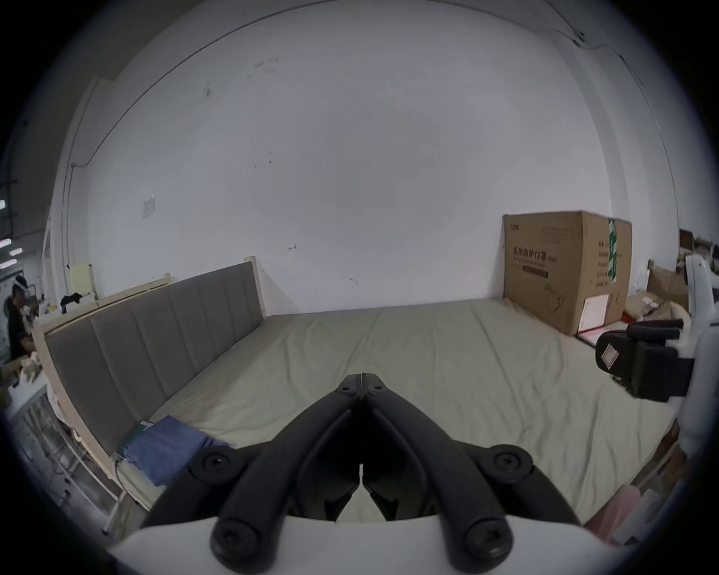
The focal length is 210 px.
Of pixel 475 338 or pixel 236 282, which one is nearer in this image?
pixel 475 338

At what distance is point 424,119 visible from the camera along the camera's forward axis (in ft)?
3.022

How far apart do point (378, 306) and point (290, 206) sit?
0.769 metres

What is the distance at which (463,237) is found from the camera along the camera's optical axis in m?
1.095

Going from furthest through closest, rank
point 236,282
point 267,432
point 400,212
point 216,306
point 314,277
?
point 314,277
point 400,212
point 236,282
point 216,306
point 267,432

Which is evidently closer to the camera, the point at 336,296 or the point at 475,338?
the point at 475,338

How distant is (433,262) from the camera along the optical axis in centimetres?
114.2

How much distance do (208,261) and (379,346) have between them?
1.264 m

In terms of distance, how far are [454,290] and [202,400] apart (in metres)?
1.295

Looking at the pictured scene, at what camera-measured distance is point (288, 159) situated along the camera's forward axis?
1038 millimetres

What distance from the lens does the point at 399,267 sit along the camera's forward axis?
116.1 cm

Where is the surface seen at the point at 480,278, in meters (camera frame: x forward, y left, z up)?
(1.143, -0.719, 0.060)

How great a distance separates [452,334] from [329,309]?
0.713 metres

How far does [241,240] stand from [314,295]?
583 millimetres

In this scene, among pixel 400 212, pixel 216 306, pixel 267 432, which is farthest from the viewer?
pixel 400 212

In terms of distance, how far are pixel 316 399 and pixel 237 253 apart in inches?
42.34

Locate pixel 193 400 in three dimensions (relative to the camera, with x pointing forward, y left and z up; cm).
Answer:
(47.8, 52.6, -35.5)

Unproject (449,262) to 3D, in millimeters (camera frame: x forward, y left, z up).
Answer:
(1136, -507, 145)

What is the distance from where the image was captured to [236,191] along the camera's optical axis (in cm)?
109.9

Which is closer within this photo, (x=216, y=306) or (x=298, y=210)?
(x=216, y=306)

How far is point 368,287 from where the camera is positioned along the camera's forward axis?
3.934 feet

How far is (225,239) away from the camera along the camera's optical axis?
3.862ft

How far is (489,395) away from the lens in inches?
17.25
